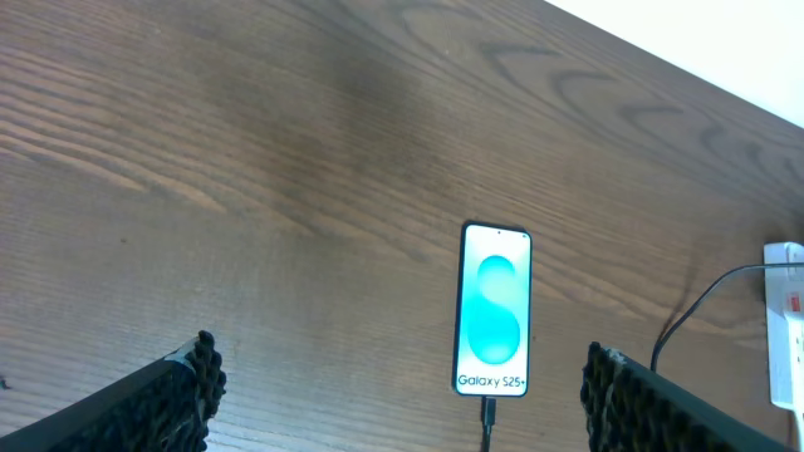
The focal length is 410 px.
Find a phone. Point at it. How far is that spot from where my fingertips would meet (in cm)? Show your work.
Where the fingertips would meet: pixel (401, 370), depth ≈ 9.5 cm
Phone: pixel (493, 313), depth ≈ 38.5 cm
Ahead = object depth − fingertip depth = 38.5 − 9.5 = 29.0 cm
Right of the fingertips ≈ 8.4 cm
Down from the fingertips ≈ 4.8 cm
Total distance = √(ahead² + right² + down²) = √(29.0² + 8.4² + 4.8²) = 30.6 cm
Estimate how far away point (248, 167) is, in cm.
34.3
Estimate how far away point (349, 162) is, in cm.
37.3
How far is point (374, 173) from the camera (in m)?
0.379
